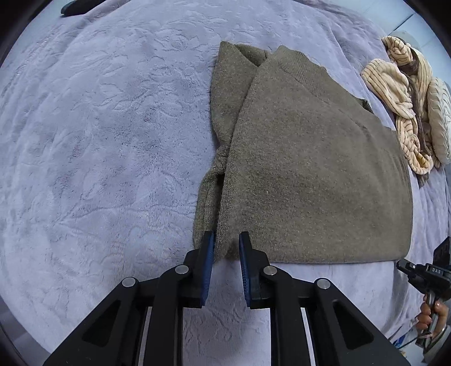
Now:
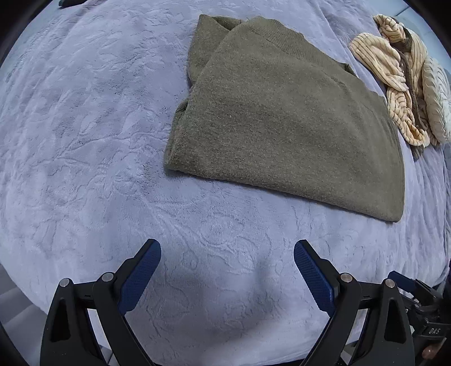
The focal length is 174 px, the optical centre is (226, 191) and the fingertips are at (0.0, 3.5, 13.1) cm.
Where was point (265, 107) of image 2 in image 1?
[302, 177]
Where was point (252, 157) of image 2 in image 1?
[287, 236]
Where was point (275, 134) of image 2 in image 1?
[309, 206]
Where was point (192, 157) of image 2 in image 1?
[227, 244]
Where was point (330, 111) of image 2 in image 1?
[359, 169]
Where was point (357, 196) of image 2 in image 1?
[373, 249]
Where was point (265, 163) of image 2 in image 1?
[299, 241]
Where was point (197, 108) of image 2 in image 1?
[235, 190]
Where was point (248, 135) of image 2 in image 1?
[283, 212]
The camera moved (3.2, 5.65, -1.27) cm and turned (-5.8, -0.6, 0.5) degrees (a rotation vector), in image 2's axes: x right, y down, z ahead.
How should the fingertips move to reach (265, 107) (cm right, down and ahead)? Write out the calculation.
Same point in image 1: (302, 177)
Lens distortion: too large to triangulate
Estimated depth ≈ 16.1 cm
Right of the camera ≈ 3.9 cm
Down from the camera ≈ -8.7 cm
From the fingertips = (right, down, depth) − fingertips = (3.9, -8.7, 16.1) − (0.0, 3.5, 13.1) = (3.9, -12.2, 3.0) cm
Would closing now pinch that exact spot? no
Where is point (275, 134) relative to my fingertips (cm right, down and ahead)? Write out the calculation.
Same point in image 1: (309, 206)
Lens distortion: too large to triangulate
Estimated depth ≈ 16.5 cm
Right of the camera ≈ 5.0 cm
Down from the camera ≈ -5.8 cm
From the fingertips = (right, down, depth) − fingertips = (5.0, -5.8, 16.5) − (0.0, 3.5, 13.1) = (5.0, -9.3, 3.4) cm
Would closing now pinch that exact spot? no
